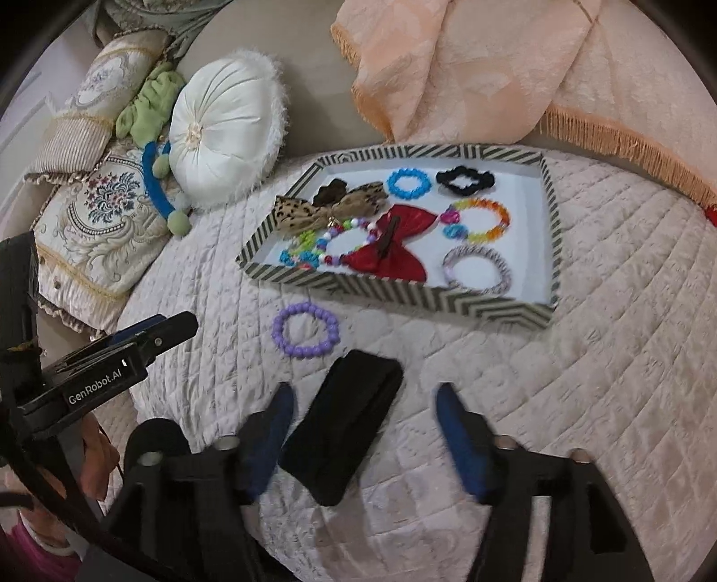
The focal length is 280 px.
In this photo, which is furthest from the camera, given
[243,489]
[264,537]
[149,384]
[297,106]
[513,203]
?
[297,106]

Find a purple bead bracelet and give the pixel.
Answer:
(306, 329)

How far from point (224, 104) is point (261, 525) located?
642mm

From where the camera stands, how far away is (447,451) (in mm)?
159

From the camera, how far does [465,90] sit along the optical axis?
284 millimetres

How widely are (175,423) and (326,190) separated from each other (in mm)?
352

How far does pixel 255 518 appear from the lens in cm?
17.3

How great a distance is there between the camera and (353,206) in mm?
305

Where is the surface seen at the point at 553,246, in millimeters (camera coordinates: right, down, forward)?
(165, -60, 189)

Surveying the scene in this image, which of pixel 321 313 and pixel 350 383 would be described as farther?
pixel 321 313

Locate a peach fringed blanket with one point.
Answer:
(493, 67)

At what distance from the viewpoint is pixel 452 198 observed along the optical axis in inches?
11.22

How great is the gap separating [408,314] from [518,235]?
0.447 feet

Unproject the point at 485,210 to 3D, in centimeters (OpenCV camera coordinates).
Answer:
(13.3, -11.4, 25.8)

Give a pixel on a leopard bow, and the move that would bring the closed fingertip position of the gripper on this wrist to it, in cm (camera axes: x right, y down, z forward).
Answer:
(313, 207), offset (-5.9, -17.1, 18.7)

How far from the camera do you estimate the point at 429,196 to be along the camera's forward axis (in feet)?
0.980

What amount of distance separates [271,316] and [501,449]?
255mm

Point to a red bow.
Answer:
[395, 251]

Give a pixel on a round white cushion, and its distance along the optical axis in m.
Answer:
(223, 130), 0.395 m

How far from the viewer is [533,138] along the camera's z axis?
0.290 m

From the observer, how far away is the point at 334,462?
150mm

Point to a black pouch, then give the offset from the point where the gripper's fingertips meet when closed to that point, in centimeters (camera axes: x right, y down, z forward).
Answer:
(345,425), offset (-1.0, 2.9, 3.0)

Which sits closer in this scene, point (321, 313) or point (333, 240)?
point (321, 313)
